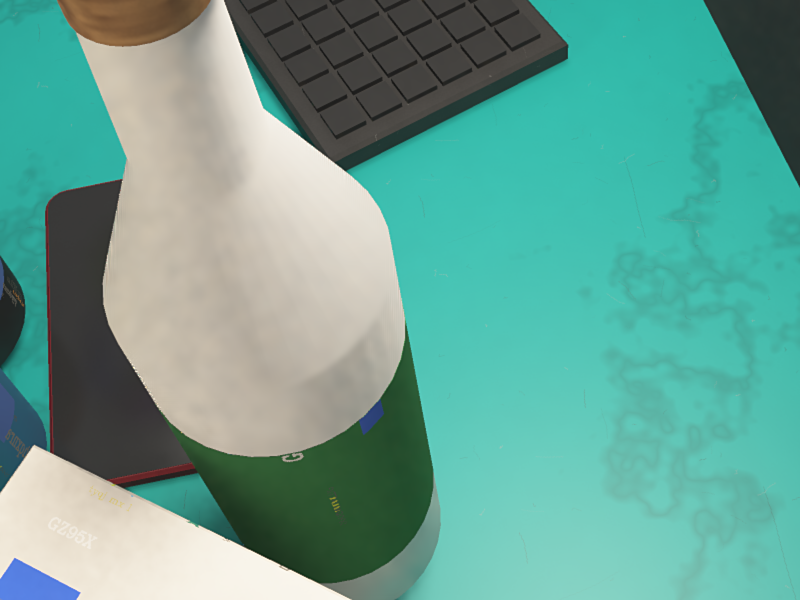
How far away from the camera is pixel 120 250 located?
0.282m

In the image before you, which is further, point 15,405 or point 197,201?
point 15,405

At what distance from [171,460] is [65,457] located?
44mm

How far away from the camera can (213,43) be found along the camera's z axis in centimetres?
22.8

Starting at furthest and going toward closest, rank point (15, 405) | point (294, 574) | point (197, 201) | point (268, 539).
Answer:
point (15, 405) → point (268, 539) → point (294, 574) → point (197, 201)

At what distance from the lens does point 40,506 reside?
0.322 m

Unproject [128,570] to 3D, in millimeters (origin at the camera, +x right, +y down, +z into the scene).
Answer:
(-71, 71, 310)

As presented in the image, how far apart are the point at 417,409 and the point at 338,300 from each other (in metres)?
0.094

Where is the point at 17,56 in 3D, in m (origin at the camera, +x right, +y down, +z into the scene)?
(-0.198, -0.126, 0.615)

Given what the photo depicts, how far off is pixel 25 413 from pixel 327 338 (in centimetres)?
22.9

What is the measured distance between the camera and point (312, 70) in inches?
22.33

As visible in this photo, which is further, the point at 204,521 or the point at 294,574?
the point at 204,521

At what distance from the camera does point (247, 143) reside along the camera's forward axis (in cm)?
25.2

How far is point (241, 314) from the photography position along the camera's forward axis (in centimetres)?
27.5

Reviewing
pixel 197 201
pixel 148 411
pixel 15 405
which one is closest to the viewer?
pixel 197 201

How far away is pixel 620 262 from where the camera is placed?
516 millimetres

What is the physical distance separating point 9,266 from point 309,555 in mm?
239

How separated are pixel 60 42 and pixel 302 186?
0.392 meters

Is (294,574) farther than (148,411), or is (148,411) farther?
(148,411)

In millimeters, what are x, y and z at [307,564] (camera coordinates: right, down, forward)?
(-31, 88, 396)

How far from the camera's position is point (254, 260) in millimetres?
268

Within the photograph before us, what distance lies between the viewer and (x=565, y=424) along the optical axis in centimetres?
47.9

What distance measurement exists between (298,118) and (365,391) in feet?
0.885
